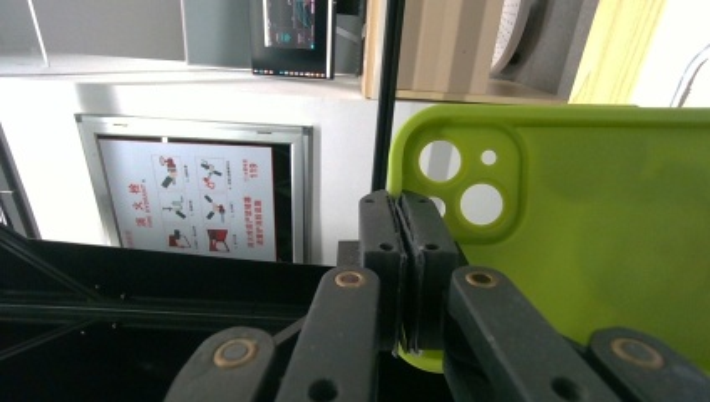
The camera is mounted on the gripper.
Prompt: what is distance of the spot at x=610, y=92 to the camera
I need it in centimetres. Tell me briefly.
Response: The depth of the spot at x=610, y=92 is 26.6 centimetres.

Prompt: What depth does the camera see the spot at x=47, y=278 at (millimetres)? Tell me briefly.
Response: The camera is separated from the spot at x=47, y=278 by 1136 millimetres.

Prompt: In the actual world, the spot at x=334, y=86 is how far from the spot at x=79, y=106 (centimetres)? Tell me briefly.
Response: The spot at x=334, y=86 and the spot at x=79, y=106 sit about 88.6 centimetres from each other.

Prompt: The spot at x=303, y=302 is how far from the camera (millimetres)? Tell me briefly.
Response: Looking through the camera, the spot at x=303, y=302 is about 1242 millimetres away.

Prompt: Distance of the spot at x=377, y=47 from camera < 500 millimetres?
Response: No

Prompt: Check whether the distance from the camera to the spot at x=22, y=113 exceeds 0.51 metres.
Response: Yes

